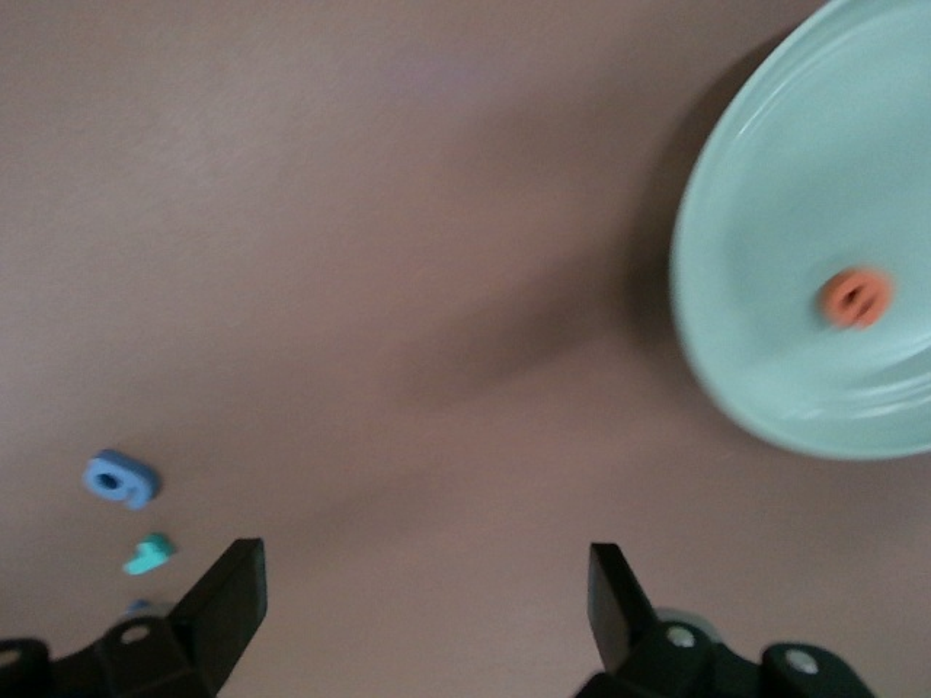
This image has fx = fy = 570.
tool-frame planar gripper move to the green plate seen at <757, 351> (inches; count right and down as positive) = (5.6, -1.9)
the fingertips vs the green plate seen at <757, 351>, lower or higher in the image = lower
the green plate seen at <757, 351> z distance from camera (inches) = 10.0
